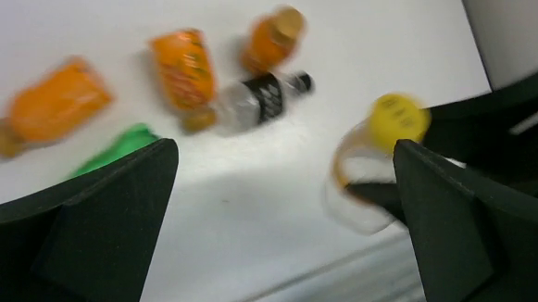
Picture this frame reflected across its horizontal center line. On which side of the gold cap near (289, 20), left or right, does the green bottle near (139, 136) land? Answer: left
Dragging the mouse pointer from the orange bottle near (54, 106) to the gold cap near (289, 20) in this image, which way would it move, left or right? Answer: right
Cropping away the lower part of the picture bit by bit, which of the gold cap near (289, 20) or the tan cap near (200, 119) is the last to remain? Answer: the gold cap
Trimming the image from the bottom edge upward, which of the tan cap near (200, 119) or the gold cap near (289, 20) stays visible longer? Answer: the gold cap
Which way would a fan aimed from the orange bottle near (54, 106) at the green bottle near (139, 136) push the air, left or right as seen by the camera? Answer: right
